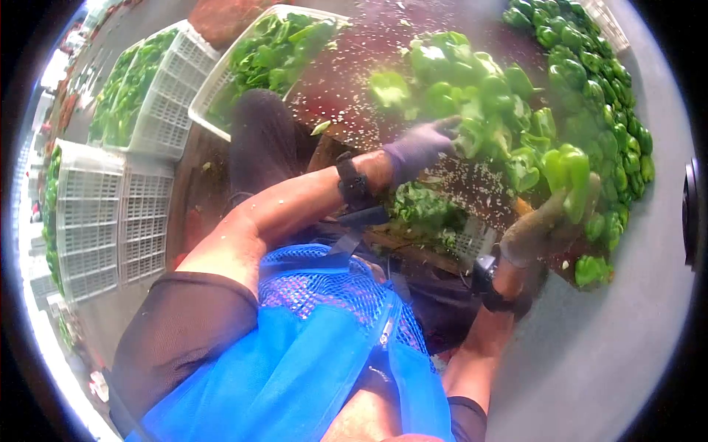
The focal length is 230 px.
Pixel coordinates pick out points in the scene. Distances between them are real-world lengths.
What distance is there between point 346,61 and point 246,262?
0.467 meters

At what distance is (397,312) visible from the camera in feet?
0.796

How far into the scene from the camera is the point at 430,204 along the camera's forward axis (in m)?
0.738

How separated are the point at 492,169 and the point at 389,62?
0.338m

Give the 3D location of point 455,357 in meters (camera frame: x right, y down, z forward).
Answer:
(0.170, 0.250, 0.305)

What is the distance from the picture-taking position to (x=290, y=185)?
10.89 inches

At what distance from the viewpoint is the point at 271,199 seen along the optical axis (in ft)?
0.885

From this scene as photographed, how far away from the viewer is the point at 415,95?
430 mm

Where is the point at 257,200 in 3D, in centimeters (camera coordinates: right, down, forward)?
(-12.6, -1.7, 27.0)

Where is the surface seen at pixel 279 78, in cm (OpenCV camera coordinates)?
(-22.8, -40.3, 55.9)

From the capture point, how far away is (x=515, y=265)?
0.750ft

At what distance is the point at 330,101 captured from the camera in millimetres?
441

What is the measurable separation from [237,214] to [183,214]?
2.218 feet

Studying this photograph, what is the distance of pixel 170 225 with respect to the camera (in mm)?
656

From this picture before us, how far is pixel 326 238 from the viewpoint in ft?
1.346
